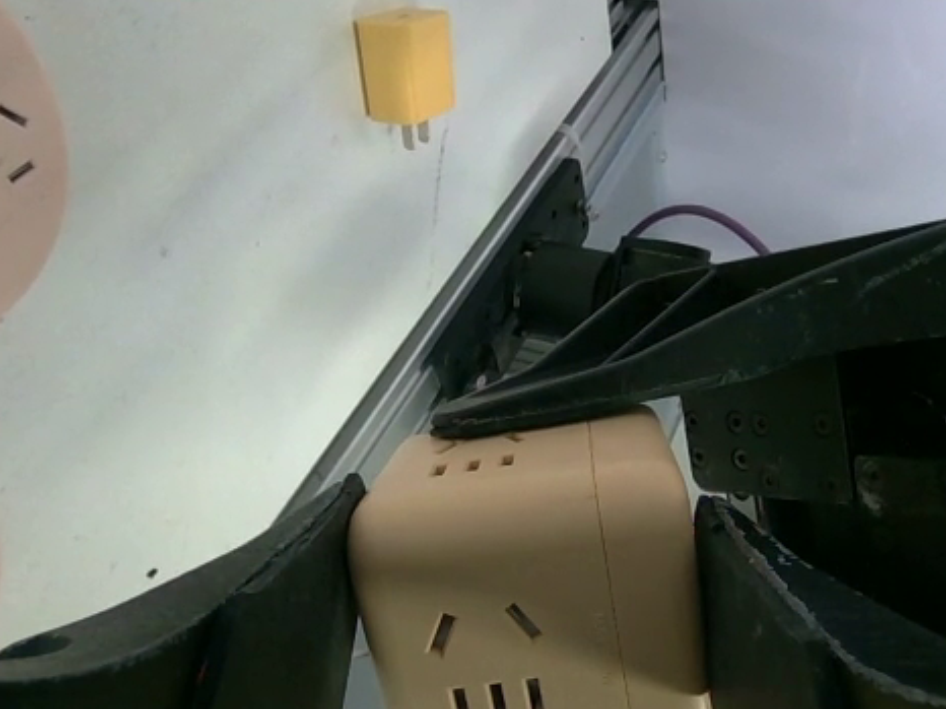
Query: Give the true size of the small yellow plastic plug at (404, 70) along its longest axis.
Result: 6.1 centimeters.
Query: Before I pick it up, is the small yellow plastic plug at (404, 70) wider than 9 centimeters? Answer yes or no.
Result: no
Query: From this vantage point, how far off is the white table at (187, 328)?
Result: Around 29.8 centimeters.
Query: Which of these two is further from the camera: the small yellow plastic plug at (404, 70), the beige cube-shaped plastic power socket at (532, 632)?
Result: The small yellow plastic plug, it's more distant.
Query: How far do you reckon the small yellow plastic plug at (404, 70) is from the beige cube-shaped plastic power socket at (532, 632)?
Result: Best guess: 28.9 centimeters.
